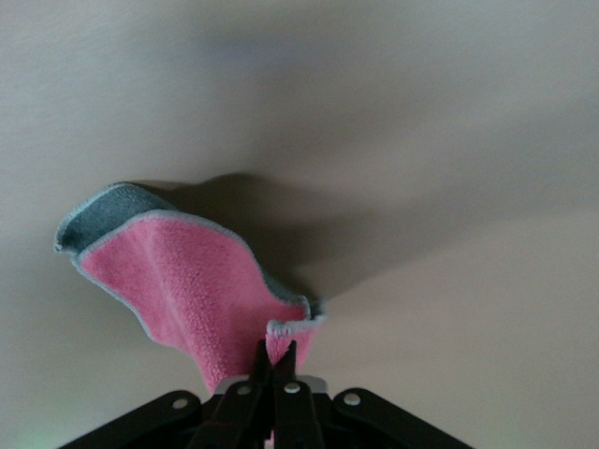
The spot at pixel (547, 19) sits fifteen centimetres from the camera.
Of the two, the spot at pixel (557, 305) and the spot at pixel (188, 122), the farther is the spot at pixel (557, 305).
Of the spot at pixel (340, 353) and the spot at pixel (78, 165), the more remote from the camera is the spot at pixel (340, 353).
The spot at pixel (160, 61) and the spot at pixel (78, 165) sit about eight centimetres from each other.
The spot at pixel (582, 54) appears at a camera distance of sixteen centimetres.
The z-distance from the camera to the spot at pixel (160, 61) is eighteen centimetres.
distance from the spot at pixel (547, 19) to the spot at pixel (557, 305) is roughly eighteen centimetres
